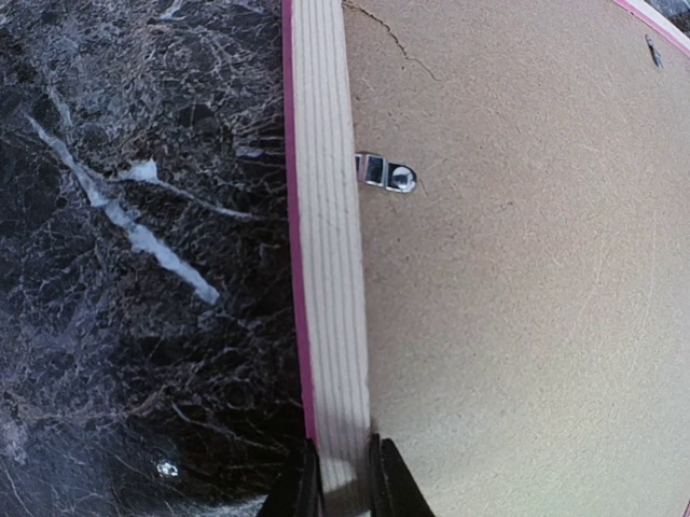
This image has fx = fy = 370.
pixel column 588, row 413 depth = 12 cm
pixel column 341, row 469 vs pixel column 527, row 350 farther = pixel column 527, row 350
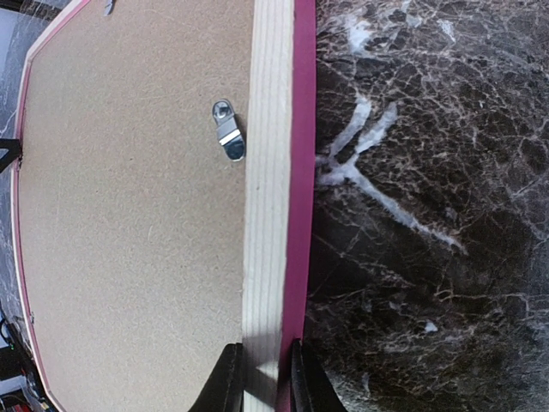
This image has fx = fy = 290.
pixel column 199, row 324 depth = 12 cm
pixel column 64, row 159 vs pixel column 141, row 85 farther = pixel column 64, row 159
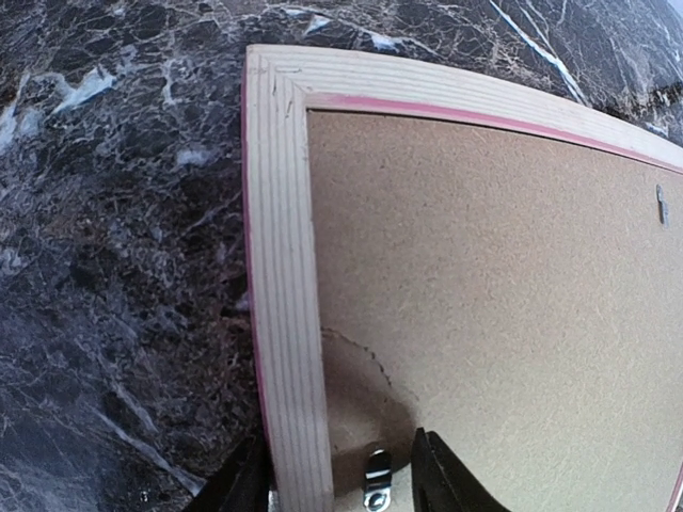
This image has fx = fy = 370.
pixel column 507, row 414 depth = 11 cm
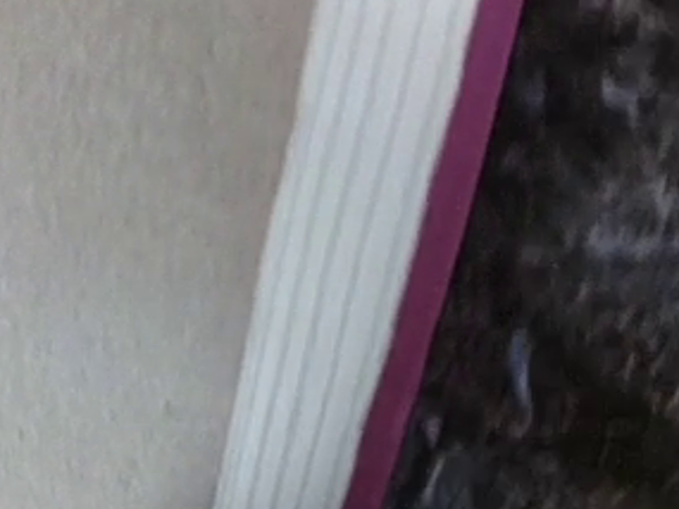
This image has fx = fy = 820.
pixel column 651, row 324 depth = 8 cm
